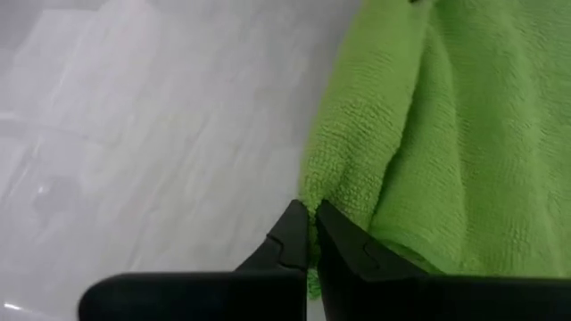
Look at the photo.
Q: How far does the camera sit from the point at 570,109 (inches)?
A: approximately 5.1 inches
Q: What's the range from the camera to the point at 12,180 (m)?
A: approximately 0.143 metres
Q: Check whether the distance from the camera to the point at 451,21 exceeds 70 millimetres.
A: yes
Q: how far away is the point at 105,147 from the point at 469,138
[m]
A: approximately 0.175 metres
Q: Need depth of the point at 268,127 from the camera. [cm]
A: approximately 14.0 centimetres
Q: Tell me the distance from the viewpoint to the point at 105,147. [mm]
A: approximately 143 millimetres
